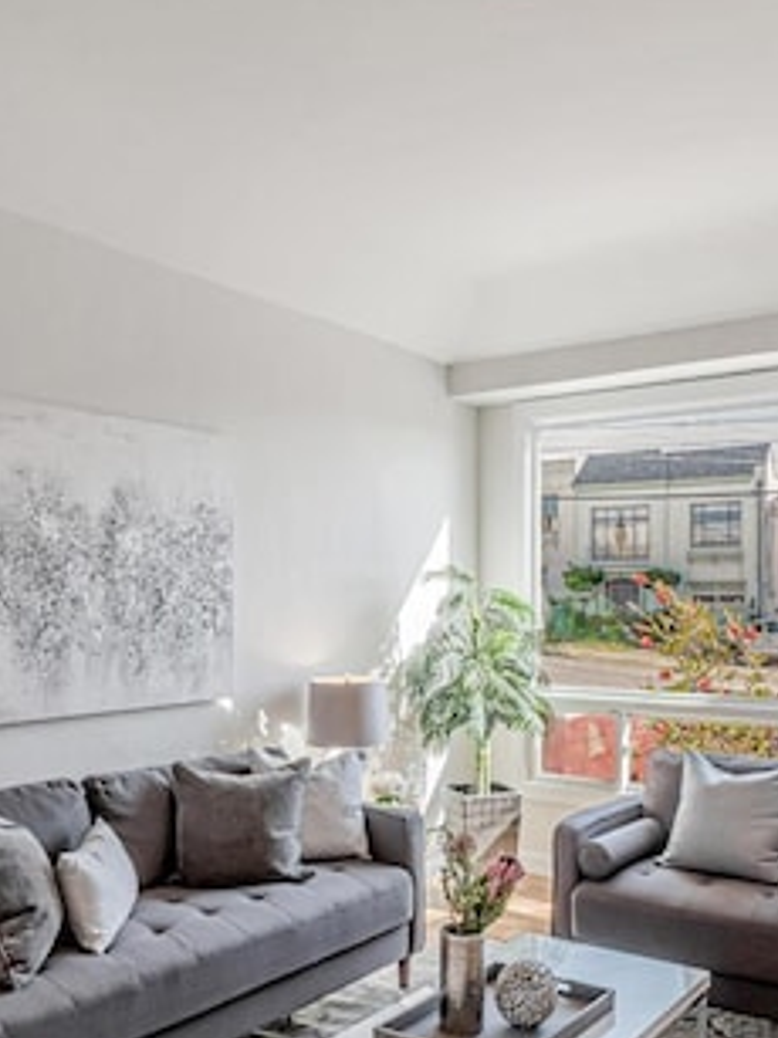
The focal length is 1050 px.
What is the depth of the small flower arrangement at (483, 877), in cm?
241.8
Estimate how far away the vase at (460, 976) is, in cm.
241.2
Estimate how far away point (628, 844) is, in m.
3.605
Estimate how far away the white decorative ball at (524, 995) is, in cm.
237.9
